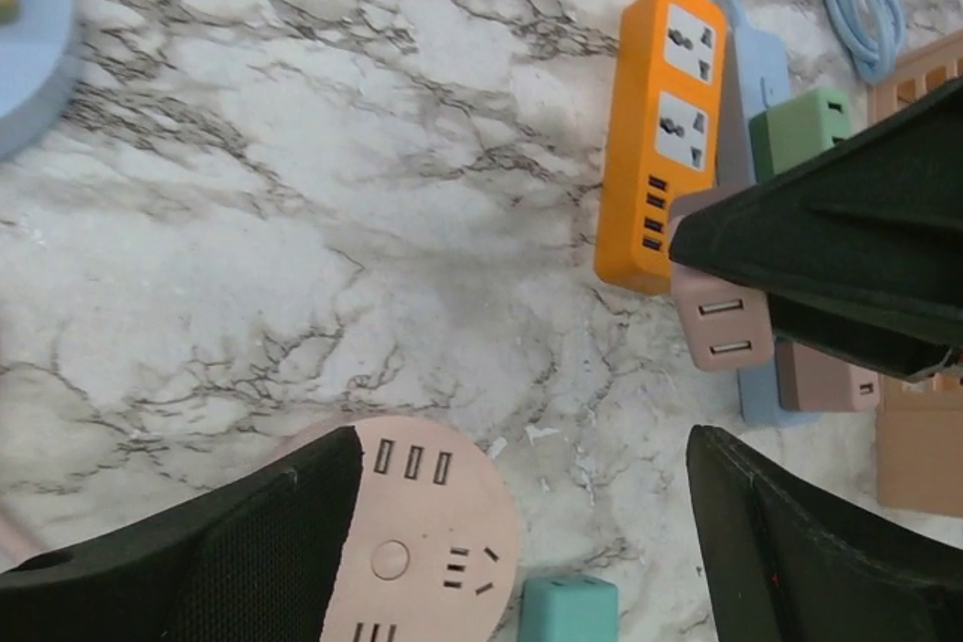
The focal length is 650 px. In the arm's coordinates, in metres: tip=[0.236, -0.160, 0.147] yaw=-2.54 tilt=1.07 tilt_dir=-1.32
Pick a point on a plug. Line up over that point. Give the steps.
Plug: pixel (569, 612)
Spot straight below the gripper: (379, 432)
Error right in the image ≈ 0.088 m
Error up in the image ≈ -0.080 m
Image right, in the arm's axes = (cos(yaw), sin(yaw)) = (cos(-2.54), sin(-2.54)) = (-0.824, -0.566)
Image up, in the arm's axes = (-sin(yaw), cos(yaw)) = (0.566, -0.824)
Move = error right × image right + error up × image up = 0.088 × (-0.824, -0.566) + (-0.080) × (0.566, -0.824) = (-0.118, 0.016) m
New position = tip + move = (0.236, -0.160) + (-0.118, 0.016) = (0.118, -0.144) m
Length of the move = √((-0.118)² + 0.016²) = 0.119 m
Lined up before the move (within 0.02 m)? 0.119 ≥ 0.02, so no
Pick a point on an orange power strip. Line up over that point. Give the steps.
Orange power strip: pixel (666, 96)
Spot straight below the gripper: (379, 432)
Error right in the image ≈ 0.141 m
Error up in the image ≈ 0.166 m
Image right, in the arm's axes = (cos(yaw), sin(yaw)) = (cos(-2.54), sin(-2.54)) = (-0.824, -0.566)
Image up, in the arm's axes = (-sin(yaw), cos(yaw)) = (0.566, -0.824)
Move = error right × image right + error up × image up = 0.141 × (-0.824, -0.566) + 0.166 × (0.566, -0.824) = (-0.022, -0.217) m
New position = tip + move = (0.236, -0.160) + (-0.022, -0.217) = (0.214, -0.377) m
Length of the move = √((-0.022)² + (-0.217)²) = 0.218 m
Lined up before the move (within 0.02 m)? 0.218 ≥ 0.02, so no
